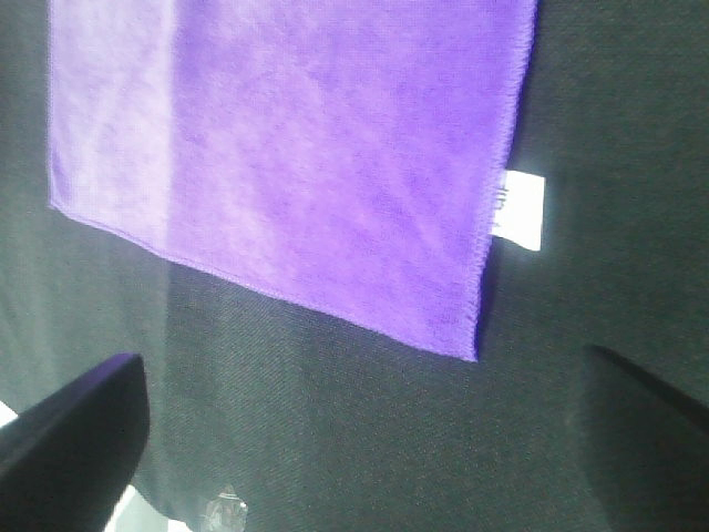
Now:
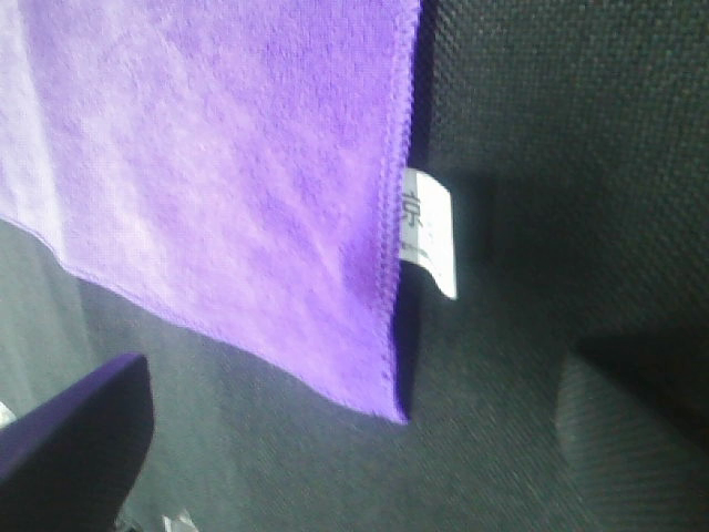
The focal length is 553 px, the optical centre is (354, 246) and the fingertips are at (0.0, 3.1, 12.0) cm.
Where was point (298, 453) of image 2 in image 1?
[370, 403]
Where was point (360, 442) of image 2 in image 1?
[433, 382]
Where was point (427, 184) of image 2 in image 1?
[517, 178]
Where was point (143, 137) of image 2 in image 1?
[269, 148]
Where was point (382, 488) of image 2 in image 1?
[445, 422]
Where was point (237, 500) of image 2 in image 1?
[305, 449]
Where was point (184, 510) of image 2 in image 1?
[227, 484]
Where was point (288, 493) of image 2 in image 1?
[355, 440]
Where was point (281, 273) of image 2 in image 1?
[381, 250]
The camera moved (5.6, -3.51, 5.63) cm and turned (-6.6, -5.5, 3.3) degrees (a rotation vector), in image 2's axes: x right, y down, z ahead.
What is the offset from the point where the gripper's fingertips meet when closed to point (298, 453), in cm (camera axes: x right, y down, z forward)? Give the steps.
In image 1: (370, 403)
Lens distortion: small
Corrected for the turn = (370, 403) rotated by (6.6, 5.5, -3.3) degrees = (429, 334)
Parallax in x = 429 - 298 = 131 px
Pixels from centre = 429 - 354 = 75 px
Depth = (focal length * move right - pixels from centre * move ahead) / parallax = (553 * 5.6 - 75 * 5.63) / 131 = (3096.8 - 422.25) / 131 = 2674.55 / 131 = 20.4 cm
Right of the camera = (x - centre x) * depth / focal length = (298 - 354) * 20.4 / 553 = -2.1 cm
Down from the camera = (y - centre y) * depth / focal length = (453 - 246) * 20.4 / 553 = 7.6 cm
From the fingertips = (right, down, depth) - fingertips = (-2.1, 7.6, 20.4) - (0.0, 3.1, 12.0) = (-2.1, 4.5, 8.4) cm
Would closing now pinch that exact spot? no
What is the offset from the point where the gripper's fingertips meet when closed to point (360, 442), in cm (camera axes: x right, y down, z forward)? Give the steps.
In image 1: (433, 382)
Lens distortion: small
Corrected for the turn = (433, 382) rotated by (6.6, 5.5, -3.3) degrees = (492, 312)
Parallax in x = 492 - 360 = 132 px
Pixels from centre = 492 - 354 = 138 px
Depth = (focal length * move right - pixels from centre * move ahead) / parallax = (553 * 5.6 - 138 * 5.63) / 132 = (3096.8 - 776.94) / 132 = 2319.86 / 132 = 17.6 cm
Right of the camera = (x - centre x) * depth / focal length = (360 - 354) * 17.6 / 553 = 0.2 cm
Down from the camera = (y - centre y) * depth / focal length = (442 - 246) * 17.6 / 553 = 6.2 cm
From the fingertips = (right, down, depth) - fingertips = (0.2, 6.2, 17.6) - (0.0, 3.1, 12.0) = (0.2, 3.1, 5.6) cm
Would closing now pinch that exact spot? no
